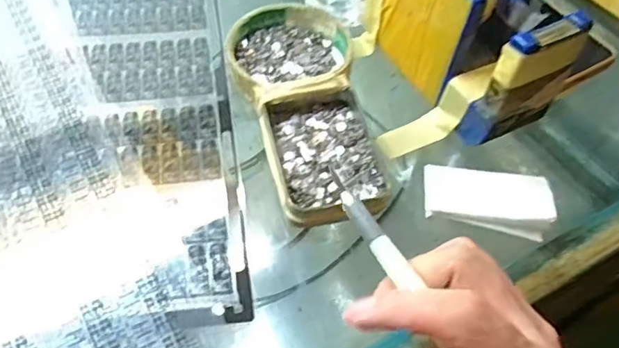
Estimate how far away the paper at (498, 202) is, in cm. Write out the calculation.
Endpoints: (424, 196), (556, 211)
True size ≈ 7.5 cm
Size in pixels = √((556 − 424)² + (211 − 196)²) = 133 px
Focal length ≈ 540 px
Depth = focal length × true size ÷ size in pixels = 540 × 7.5 ÷ 133 = 30.5 cm
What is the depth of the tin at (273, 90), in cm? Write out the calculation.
Endpoints: (224, 55), (352, 55)
True size ≈ 8.7 cm
Size in pixels = 352 − 224 = 128 px
Depth = focal length × true size ÷ size in pixels = 540 × 8.7 ÷ 128 = 36.7 cm
